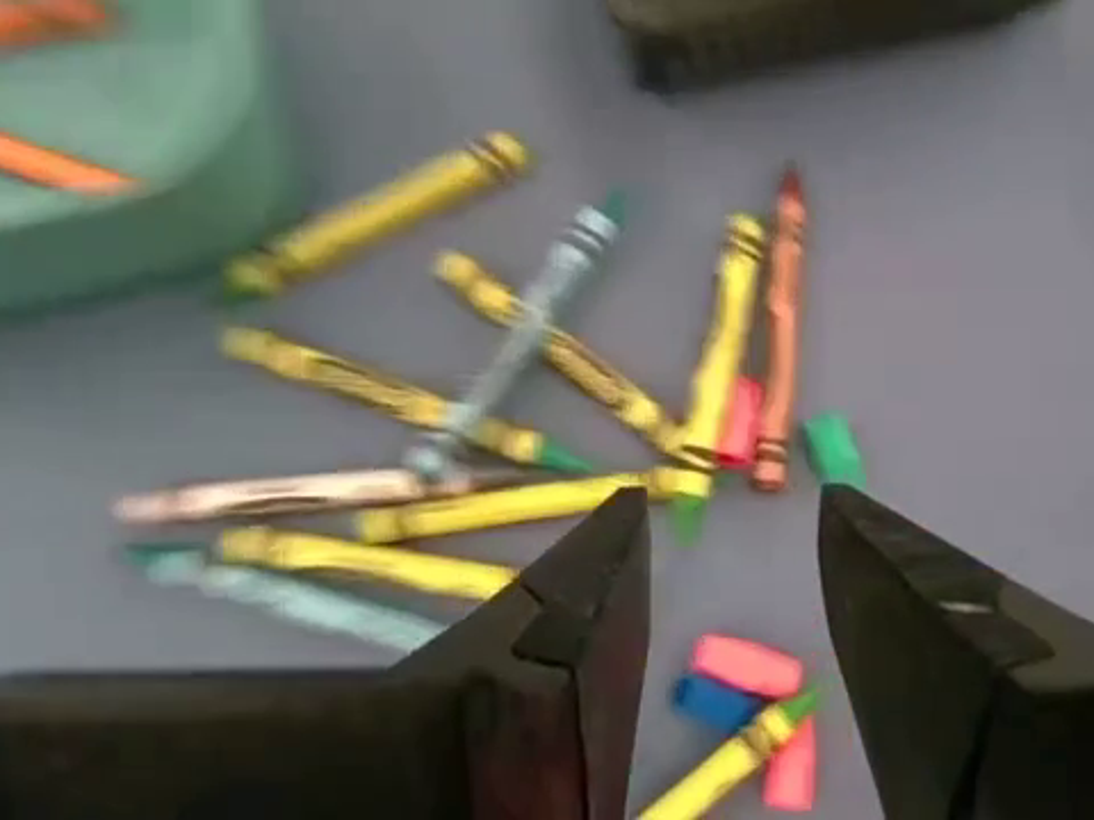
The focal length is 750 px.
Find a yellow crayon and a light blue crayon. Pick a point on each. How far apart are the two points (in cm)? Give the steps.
Yellow crayon: pixel (479, 167), depth ~ 19.5 cm
Light blue crayon: pixel (577, 251), depth ~ 19.7 cm
Difference across the image ~ 3.4 cm
Depth difference = 19.7 - 19.5 = 0.2 cm
Distance = sqrt(difference across the image**2 + depth difference**2) = sqrt(3.4**2 + 0.2**2) = 3.4 cm
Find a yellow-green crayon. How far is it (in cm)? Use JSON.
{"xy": [461, 272], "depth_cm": 19.1}
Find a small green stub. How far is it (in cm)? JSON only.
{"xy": [835, 456], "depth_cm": 19.3}
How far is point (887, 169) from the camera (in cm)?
21.6
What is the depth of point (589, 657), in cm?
6.3
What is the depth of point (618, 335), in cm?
20.0
